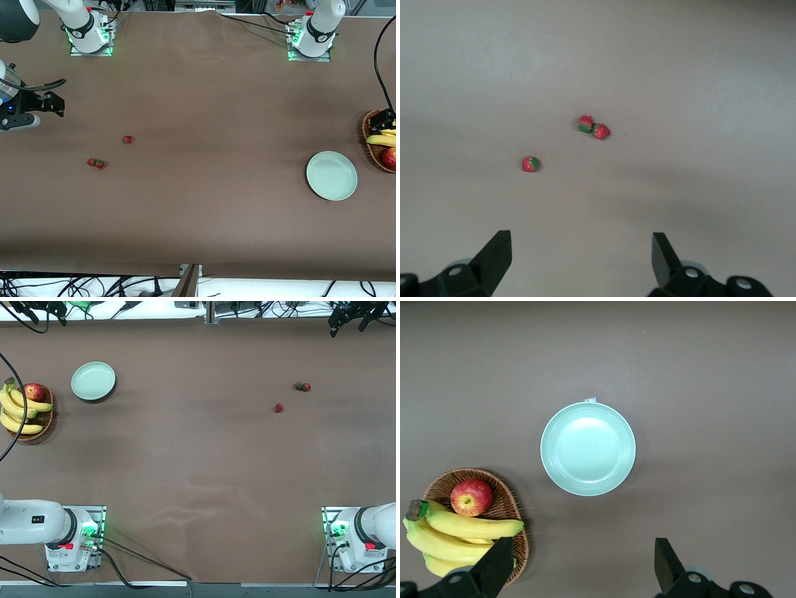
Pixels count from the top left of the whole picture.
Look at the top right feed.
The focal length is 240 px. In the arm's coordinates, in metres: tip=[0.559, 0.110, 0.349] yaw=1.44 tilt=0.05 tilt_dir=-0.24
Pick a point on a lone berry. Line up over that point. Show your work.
Lone berry: pixel (530, 164)
Spot straight below the gripper: (593, 150)
Error right in the picture ≈ -0.131 m
Error up in the picture ≈ -0.023 m
Picture right, in the arm's axes = (cos(yaw), sin(yaw)) = (cos(1.44), sin(1.44)) = (0.130, 0.991)
Picture up, in the arm's axes = (-sin(yaw), cos(yaw)) = (-0.991, 0.130)
Move = error right × picture right + error up × picture up = -0.131 × (0.130, 0.991) + (-0.023) × (-0.991, 0.130) = (0.006, -0.133) m
New position = tip + move = (0.559, 0.110) + (0.006, -0.133) = (0.565, -0.023) m
Distance to move = √(0.006² + (-0.133)²) = 0.133 m
Lined up before the move (within 0.02 m)? 0.133 ≥ 0.02, so no
